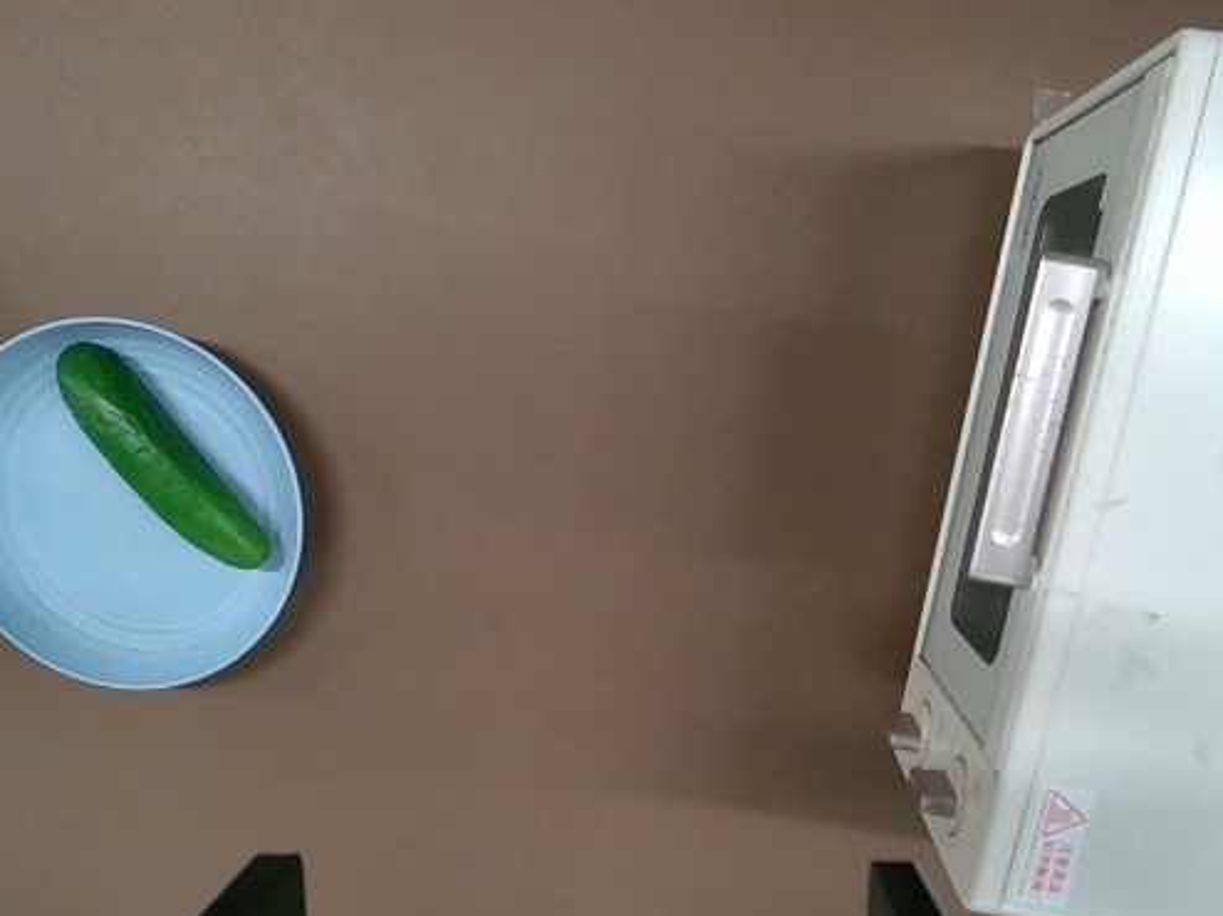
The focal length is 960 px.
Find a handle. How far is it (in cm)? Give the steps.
Pixel: (1068, 283)
Endpoints: (993, 584), (1074, 257)
Apparent size = √((1074 − 993)² + (584 − 257)²) = 337 px
Real size ≈ 13.4 cm
Depth = focal length × real size ÷ apparent size = 960 × 13.4 ÷ 337 = 38.2 cm
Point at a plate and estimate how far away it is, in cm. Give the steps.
Pixel: (90, 583)
Endpoints: (118, 320), (118, 687)
Apparent size = 687 − 320 = 367 px
Real size ≈ 22.9 cm
Depth = focal length × real size ÷ apparent size = 960 × 22.9 ÷ 367 = 59.9 cm
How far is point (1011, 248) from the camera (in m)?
0.520
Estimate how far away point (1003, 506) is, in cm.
39.1
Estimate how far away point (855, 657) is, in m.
0.600
